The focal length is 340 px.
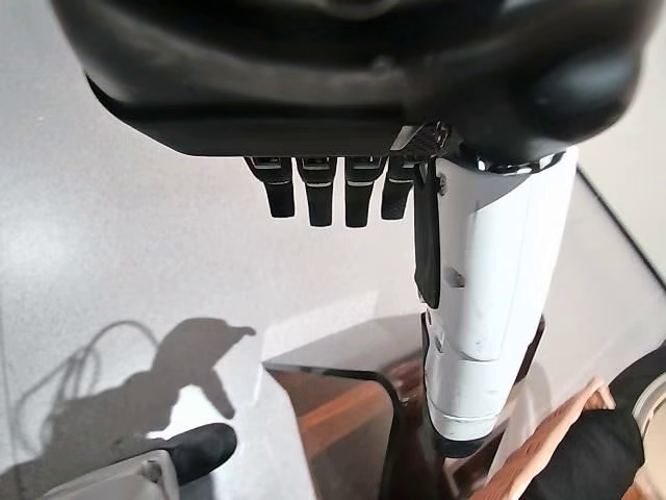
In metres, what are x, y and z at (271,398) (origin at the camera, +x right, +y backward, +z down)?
(-0.129, -0.608, 0.275)

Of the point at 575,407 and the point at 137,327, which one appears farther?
the point at 137,327

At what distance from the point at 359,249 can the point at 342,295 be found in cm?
12.3

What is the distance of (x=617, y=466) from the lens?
13.92 inches

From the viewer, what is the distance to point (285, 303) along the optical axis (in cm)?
68.1

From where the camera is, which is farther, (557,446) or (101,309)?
(101,309)

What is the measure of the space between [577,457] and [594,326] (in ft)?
3.918

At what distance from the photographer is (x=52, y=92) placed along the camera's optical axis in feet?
2.107

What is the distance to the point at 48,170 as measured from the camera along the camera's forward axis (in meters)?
0.593

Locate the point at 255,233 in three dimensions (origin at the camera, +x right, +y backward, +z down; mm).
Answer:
(-183, -707, -24)

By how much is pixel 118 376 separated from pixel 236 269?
0.252 meters

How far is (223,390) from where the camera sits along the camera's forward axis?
58.2 centimetres

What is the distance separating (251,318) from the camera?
0.642m

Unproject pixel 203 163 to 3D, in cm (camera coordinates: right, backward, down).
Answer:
(-29.4, -71.3, -17.4)

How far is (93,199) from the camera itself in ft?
1.985

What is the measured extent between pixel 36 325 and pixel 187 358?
0.223 m

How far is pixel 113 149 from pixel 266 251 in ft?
1.144

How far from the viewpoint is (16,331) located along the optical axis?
498 mm

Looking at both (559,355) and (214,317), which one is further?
(559,355)

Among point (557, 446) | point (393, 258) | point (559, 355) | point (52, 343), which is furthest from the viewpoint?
point (559, 355)

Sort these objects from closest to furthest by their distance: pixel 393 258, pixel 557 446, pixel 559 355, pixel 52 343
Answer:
pixel 557 446 → pixel 52 343 → pixel 393 258 → pixel 559 355

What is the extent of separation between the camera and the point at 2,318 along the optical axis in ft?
1.634

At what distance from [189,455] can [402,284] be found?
0.533m
